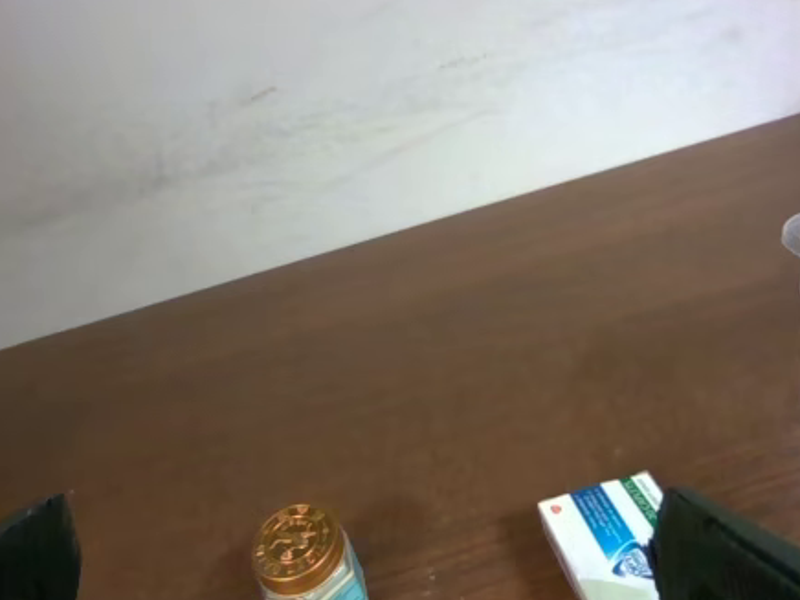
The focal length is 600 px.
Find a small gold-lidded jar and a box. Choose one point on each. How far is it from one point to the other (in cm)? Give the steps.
Small gold-lidded jar: pixel (309, 575), depth ≈ 23.4 cm
Box: pixel (599, 520), depth ≈ 24.5 cm
Gap in the image plane ≈ 12.0 cm
Depth gap = 24.5 − 23.4 = 1.1 cm
Distance = √(gap in the image plane² + depth gap²) = √(12.0² + 1.1²) = 12.1 cm
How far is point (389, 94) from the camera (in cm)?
56.1
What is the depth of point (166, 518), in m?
0.353
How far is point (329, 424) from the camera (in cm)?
38.8
